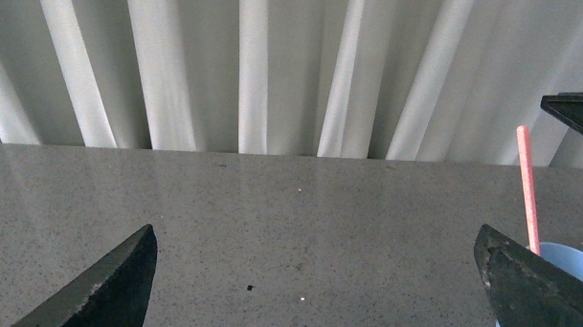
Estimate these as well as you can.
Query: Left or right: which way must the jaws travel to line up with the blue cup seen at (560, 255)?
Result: For the blue cup seen at (560, 255), it's right.
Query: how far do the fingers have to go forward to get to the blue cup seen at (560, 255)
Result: Looks like 0.171 metres.
